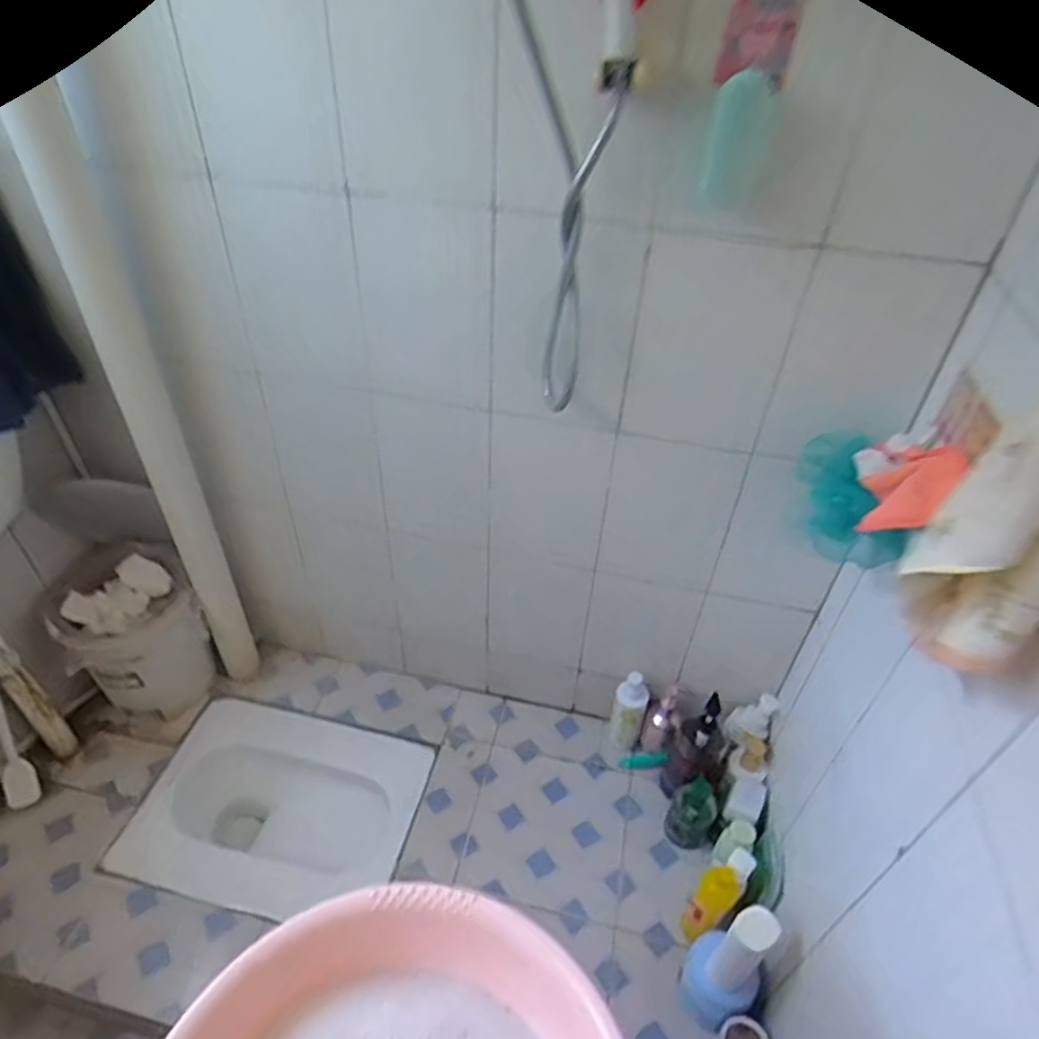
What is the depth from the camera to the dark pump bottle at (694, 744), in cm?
125.2
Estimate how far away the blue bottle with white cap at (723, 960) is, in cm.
98.3
